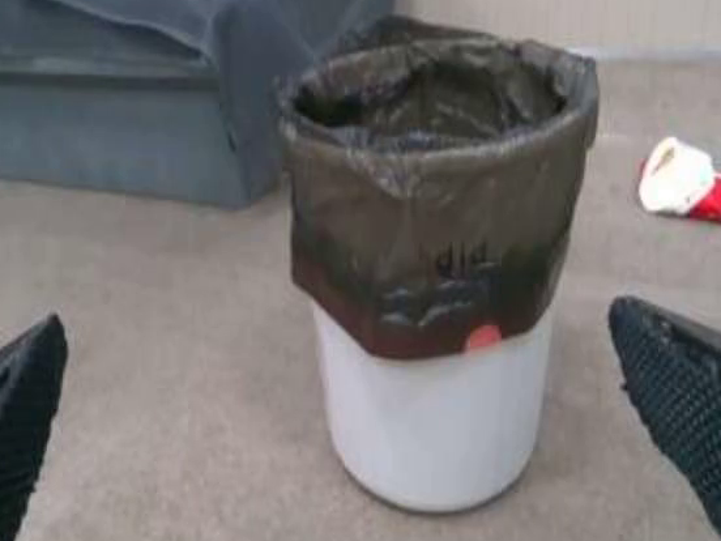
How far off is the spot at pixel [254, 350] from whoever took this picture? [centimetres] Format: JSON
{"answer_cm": 75.6}
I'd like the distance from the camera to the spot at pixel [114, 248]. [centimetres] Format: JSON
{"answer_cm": 99.2}
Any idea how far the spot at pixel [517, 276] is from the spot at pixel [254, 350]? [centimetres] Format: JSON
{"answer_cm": 36.7}
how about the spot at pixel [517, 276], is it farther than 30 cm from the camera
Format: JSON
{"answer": true}
